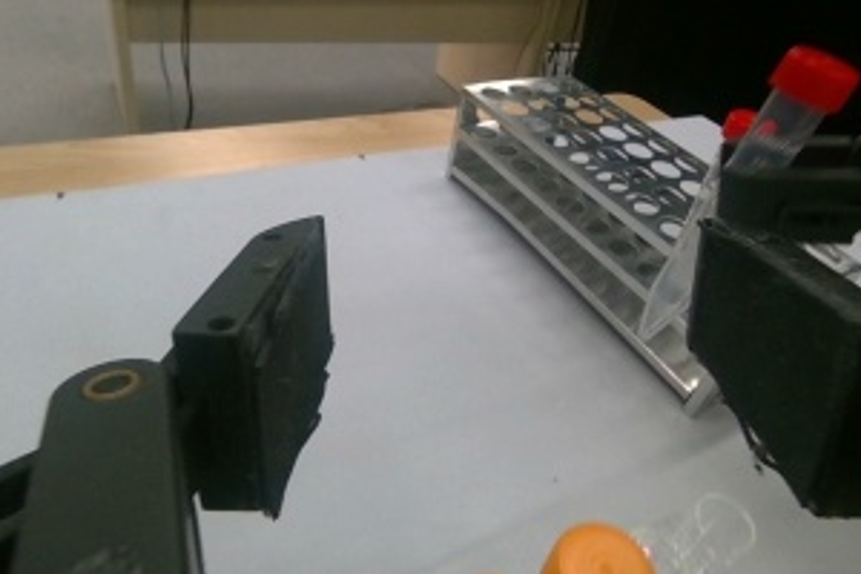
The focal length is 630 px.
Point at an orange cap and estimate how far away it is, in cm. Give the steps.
Pixel: (598, 563)
Edge pixels: (549, 559), (647, 559)
Size in pixels = 647 − 549 = 98 px
Real size ≈ 2.0 cm
Depth = focal length × real size / size in pixels = 630 × 2.0 / 98 = 12.9 cm
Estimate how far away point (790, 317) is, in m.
0.081
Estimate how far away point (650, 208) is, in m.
0.339
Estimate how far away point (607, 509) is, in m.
0.268
